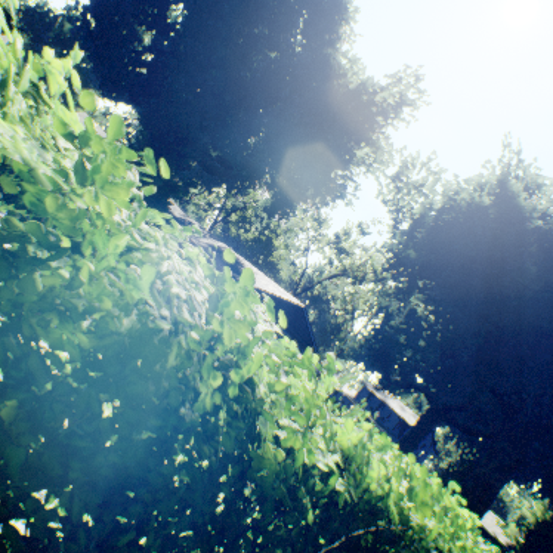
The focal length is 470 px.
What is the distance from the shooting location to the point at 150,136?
1440 inches

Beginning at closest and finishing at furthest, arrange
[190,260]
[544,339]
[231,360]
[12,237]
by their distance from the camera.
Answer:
[12,237] < [231,360] < [190,260] < [544,339]

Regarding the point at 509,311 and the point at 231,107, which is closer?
the point at 509,311

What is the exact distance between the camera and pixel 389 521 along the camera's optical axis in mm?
2694

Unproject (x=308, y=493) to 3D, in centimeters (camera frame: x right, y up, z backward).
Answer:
(13, -87, -208)

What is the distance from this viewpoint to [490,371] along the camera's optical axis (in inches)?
944

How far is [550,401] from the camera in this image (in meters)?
26.3

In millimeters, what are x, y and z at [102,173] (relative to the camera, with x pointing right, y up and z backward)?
(-450, 269, -1182)

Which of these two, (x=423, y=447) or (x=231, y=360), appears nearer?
(x=231, y=360)

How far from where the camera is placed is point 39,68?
5.19 feet

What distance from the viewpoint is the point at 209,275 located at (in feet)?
5.58

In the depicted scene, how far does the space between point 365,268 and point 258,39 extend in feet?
115

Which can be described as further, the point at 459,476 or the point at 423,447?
the point at 423,447

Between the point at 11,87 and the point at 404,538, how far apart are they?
9.96ft

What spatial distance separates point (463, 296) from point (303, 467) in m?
24.6

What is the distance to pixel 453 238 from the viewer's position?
26722mm

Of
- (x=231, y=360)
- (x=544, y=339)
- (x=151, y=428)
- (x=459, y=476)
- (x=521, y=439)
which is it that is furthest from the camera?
(x=459, y=476)

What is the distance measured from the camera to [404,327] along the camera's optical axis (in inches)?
2687

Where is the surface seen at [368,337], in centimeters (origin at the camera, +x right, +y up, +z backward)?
(1334, -847, -7124)

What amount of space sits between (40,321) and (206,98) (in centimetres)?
3903

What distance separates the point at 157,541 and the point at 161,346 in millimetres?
720

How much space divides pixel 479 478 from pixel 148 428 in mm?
30521

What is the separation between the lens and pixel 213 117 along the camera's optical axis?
36933mm
